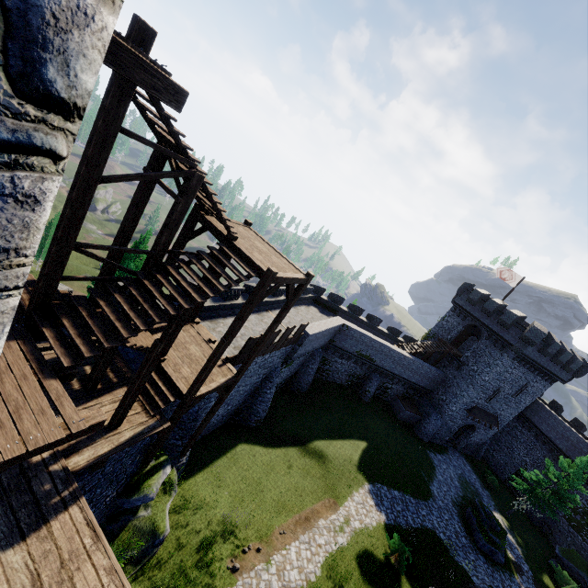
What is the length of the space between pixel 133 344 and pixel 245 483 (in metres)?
13.2

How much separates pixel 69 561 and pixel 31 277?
669 cm

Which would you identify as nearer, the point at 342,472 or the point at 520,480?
the point at 342,472

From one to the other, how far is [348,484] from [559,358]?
26543mm

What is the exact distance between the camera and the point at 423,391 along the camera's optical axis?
118 ft

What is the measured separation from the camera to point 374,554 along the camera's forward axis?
17594mm

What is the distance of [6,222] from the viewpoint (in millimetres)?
1428

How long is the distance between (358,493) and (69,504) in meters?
19.6

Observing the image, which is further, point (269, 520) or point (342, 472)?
point (342, 472)

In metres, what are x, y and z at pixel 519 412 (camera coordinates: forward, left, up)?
(39.41, -30.23, -15.95)

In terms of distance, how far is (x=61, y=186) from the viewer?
78438 mm

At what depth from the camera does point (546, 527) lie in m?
33.0

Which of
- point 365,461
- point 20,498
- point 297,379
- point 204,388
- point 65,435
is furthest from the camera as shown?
point 297,379

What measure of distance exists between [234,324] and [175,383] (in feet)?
12.4

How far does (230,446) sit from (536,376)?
112 ft

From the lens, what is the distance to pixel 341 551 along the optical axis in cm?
1622

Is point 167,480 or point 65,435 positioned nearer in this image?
point 65,435

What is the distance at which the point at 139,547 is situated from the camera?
1204 centimetres

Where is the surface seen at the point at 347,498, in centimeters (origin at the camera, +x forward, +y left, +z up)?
(2038, -372, -1417)

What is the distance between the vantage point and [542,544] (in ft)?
98.7

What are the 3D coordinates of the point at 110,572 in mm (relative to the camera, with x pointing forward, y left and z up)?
(6645, 4142, -6302)

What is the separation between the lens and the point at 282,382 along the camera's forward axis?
2875 cm

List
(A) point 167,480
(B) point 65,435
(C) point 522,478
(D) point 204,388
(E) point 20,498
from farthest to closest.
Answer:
(C) point 522,478, (A) point 167,480, (D) point 204,388, (E) point 20,498, (B) point 65,435
